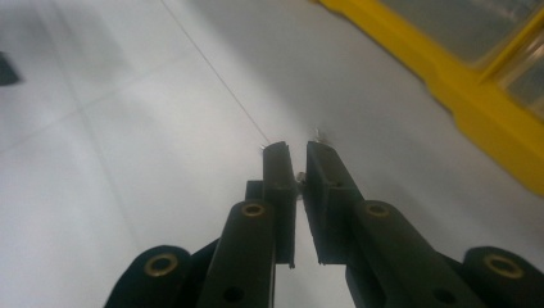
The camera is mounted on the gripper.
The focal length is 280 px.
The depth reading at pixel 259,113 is 18 cm.
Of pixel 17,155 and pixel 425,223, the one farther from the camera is pixel 17,155.
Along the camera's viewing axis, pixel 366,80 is 18 cm out.
